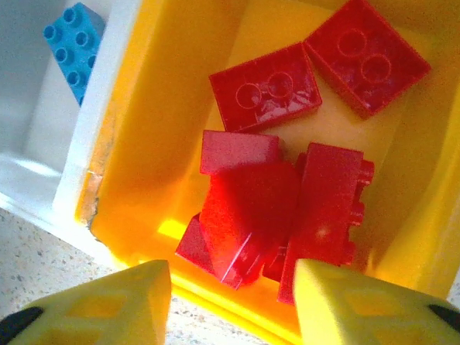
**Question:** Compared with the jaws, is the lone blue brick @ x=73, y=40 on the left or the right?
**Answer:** Left.

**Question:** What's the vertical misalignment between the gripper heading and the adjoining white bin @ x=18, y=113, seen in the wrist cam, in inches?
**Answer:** 0.6 inches up.

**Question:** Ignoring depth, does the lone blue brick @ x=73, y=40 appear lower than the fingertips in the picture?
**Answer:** No.

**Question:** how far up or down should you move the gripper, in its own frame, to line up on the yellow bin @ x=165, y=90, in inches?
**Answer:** 1.7 inches up.

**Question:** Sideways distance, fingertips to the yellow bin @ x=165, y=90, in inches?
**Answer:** 1.1 inches left.

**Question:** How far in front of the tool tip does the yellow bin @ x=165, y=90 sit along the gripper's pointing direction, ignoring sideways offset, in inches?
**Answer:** Roughly 2.1 inches.

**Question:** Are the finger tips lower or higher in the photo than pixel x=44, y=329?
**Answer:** Higher.

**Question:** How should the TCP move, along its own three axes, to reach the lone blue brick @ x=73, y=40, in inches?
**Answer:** 3.6 inches left; 2.3 inches up; 4.7 inches forward.

